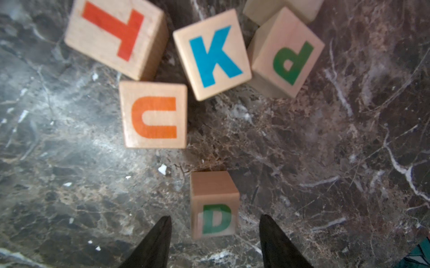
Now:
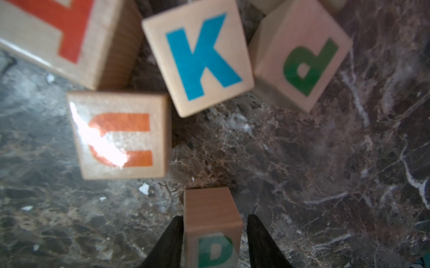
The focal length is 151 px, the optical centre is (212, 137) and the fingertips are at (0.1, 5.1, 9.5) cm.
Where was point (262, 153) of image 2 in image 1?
[261, 139]
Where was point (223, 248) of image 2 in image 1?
[223, 216]
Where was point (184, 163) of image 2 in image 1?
[196, 147]
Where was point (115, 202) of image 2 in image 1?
[138, 180]
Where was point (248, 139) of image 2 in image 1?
[248, 127]
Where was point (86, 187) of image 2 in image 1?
[115, 167]
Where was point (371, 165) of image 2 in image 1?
[358, 151]
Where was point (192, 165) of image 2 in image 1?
[202, 148]
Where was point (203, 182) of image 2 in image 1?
[212, 164]
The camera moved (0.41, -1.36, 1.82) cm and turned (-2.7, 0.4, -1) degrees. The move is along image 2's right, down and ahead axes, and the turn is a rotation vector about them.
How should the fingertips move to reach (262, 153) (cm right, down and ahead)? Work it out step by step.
Same point in image 1: (261, 139)
Lens distortion: small
Corrected for the turn = (261, 139) rotated by (2.7, -0.4, 1) degrees = (260, 133)
Shift in y = 133 - 153 = -20 px
Pixels from centre = 133 - 137 = -4 px
Depth = (focal length × move down - pixels from centre × move ahead) / shift = (151 × (-1.36) - (-4) × 1.82) / (-20) = (-205.36 - (-7.28)) / (-20) = -198.08 / (-20) = 9.9 cm
Right of the camera = (x - centre x) × depth / focal length = (262 - 212) × 9.9 / 151 = 3.3 cm
Down from the camera = (y - centre y) × depth / focal length = (153 - 137) × 9.9 / 151 = 1.0 cm
Offset = (right, down, depth) - fingertips = (3.3, 1.0, 9.9) - (0.1, 5.1, 9.5) = (3.2, -4.1, 0.4) cm
Is that point where the fingertips would close? no
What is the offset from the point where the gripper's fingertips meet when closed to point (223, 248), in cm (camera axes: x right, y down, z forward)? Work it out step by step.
Same point in image 1: (223, 216)
Lens distortion: small
Corrected for the turn = (223, 216) rotated by (2.7, -0.4, 1) degrees = (220, 207)
Shift in y = 207 - 248 = -41 px
Pixels from centre = 207 - 137 = 70 px
Depth = (focal length × move down - pixels from centre × move ahead) / shift = (151 × (-1.36) - 70 × 1.82) / (-41) = (-205.36 - 127.4) / (-41) = -332.76 / (-41) = 8.1 cm
Right of the camera ≈ 0.6 cm
Down from the camera ≈ 5.6 cm
Offset = (right, down, depth) - fingertips = (0.6, 5.6, 8.1) - (0.1, 5.1, 9.5) = (0.5, 0.5, -1.4) cm
Is that point where the fingertips would close? yes
